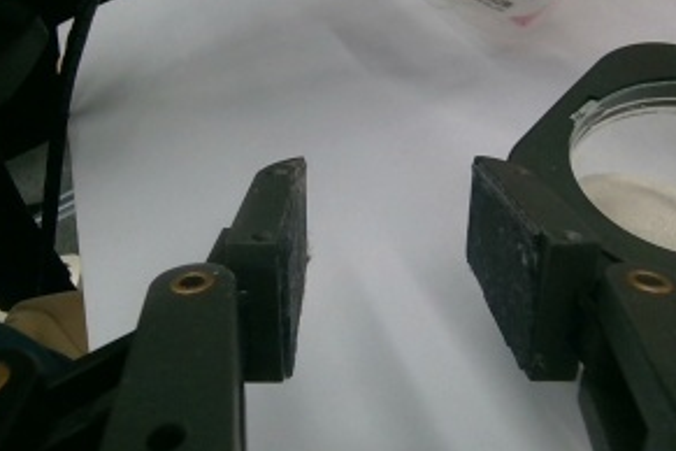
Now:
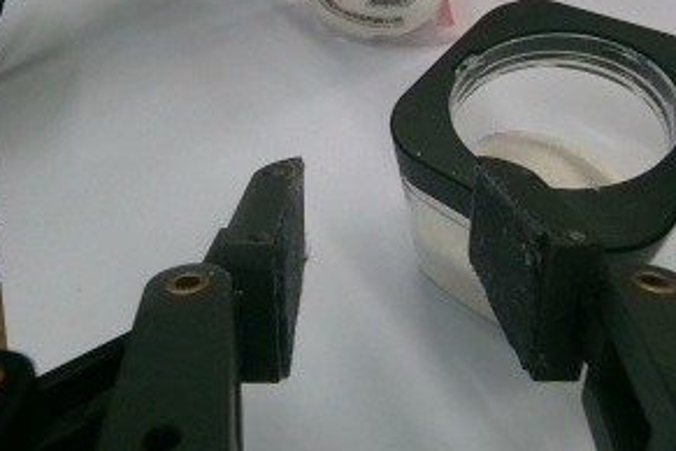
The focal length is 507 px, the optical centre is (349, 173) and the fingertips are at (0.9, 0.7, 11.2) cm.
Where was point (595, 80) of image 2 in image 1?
out of view
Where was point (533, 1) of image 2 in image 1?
[658, 44]
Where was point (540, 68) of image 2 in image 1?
[661, 115]
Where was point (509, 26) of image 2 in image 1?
[631, 72]
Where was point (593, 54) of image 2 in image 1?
out of view
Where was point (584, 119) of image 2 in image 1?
out of view
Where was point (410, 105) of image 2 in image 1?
[525, 152]
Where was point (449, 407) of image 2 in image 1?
out of view
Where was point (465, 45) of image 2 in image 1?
[583, 90]
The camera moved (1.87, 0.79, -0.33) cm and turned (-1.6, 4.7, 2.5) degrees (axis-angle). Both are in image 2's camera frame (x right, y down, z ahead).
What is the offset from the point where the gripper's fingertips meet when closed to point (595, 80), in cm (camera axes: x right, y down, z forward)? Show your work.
Match in image 1: out of view, so can't triangulate
Depth ~ 15.1 cm
Right of the camera = (x - centre x) * depth / focal length = (595 - 349) * 15.1 / 507 = 7.3 cm
Down from the camera = (y - centre y) * depth / focal length = (80 - 173) * 15.1 / 507 = -2.8 cm
Offset = (right, down, depth) - fingertips = (7.3, -2.8, 15.1) - (0.9, 0.7, 11.2) = (6.4, -3.5, 3.9) cm
Between the fingers? no
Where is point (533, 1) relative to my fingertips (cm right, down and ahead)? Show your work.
Match in image 1: (658, 44)
Lens distortion: small
With the camera's turn undone = (658, 44) rotated by (1.6, -4.7, -2.5) degrees = (600, 23)
Shift in x = 600 - 533 = 67 px
Pixels from centre = 600 - 349 = 251 px
Depth = (focal length * move right - pixels from centre * move ahead) / shift = (507 * 1.87 - 251 * (-0.33)) / 67 = (948.09 - (-82.83)) / 67 = 1030.92 / 67 = 15.4 cm
Right of the camera = (x - centre x) * depth / focal length = (533 - 349) * 15.4 / 507 = 5.6 cm
Down from the camera = (y - centre y) * depth / focal length = (1 - 173) * 15.4 / 507 = -5.2 cm
Offset = (right, down, depth) - fingertips = (5.6, -5.2, 15.4) - (0.9, 0.7, 11.2) = (4.7, -5.9, 4.2) cm
Between the fingers? no
